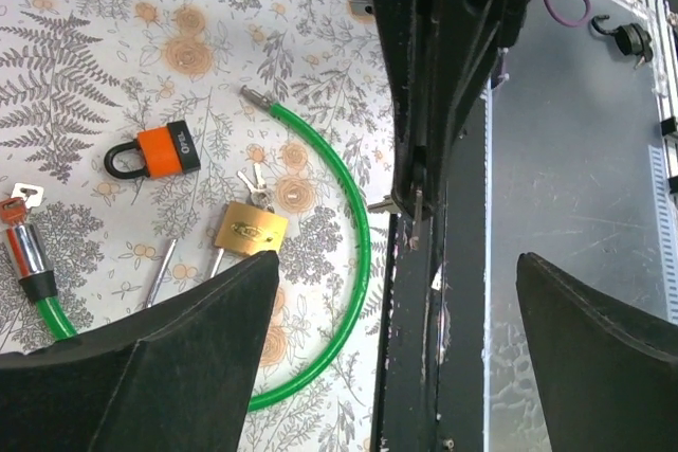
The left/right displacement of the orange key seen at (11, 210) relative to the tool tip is 0.300 meters left.
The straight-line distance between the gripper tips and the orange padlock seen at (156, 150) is 0.330 meters.
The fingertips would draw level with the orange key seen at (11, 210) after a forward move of 0.136 meters.
